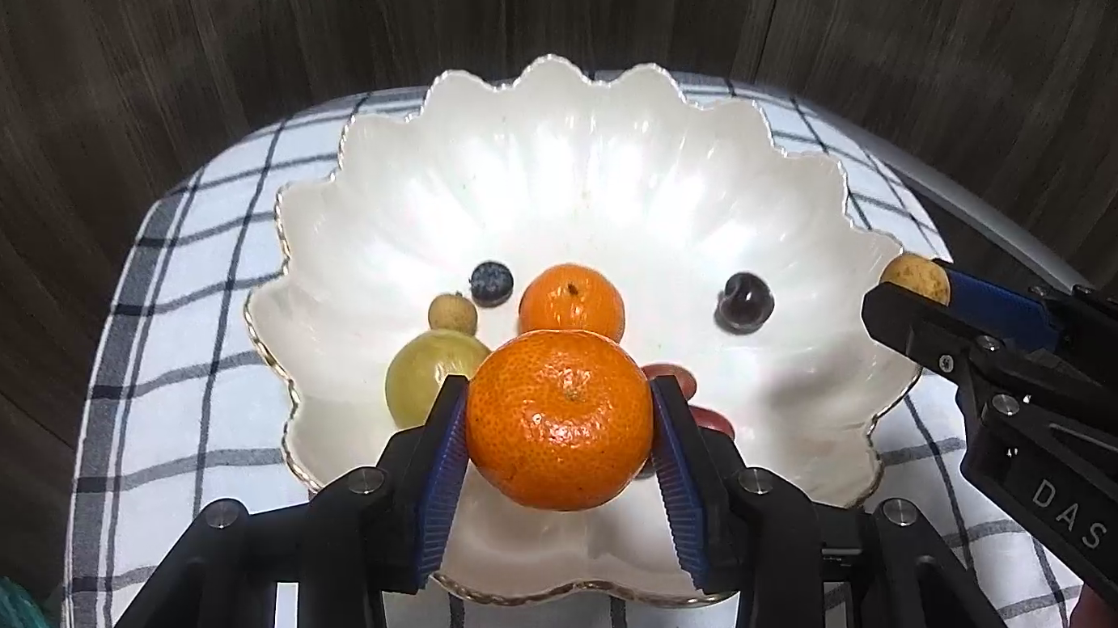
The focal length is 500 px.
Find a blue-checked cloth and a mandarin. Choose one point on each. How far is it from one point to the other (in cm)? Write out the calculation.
Blue-checked cloth: pixel (185, 357), depth: about 20.8 cm
Mandarin: pixel (558, 418), depth: about 9.7 cm
Difference in the image plane: about 20.1 cm
Depth difference = 20.8 - 9.7 = 11.1 cm
Straight-line distance = sqrt(difference in the image plane^2 + depth difference^2) = sqrt(20.1^2 + 11.1^2) = 23.0 cm
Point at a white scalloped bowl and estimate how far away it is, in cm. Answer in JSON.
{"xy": [565, 162], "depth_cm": 29.4}
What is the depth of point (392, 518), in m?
0.068
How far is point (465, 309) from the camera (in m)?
0.219
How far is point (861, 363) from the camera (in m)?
0.185
